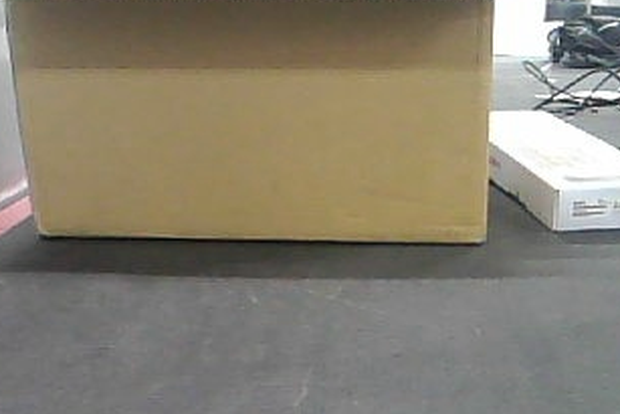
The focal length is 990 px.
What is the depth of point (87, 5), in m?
0.89
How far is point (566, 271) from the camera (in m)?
0.89
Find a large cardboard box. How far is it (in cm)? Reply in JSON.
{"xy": [194, 108], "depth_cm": 93.3}
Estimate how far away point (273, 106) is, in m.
0.93
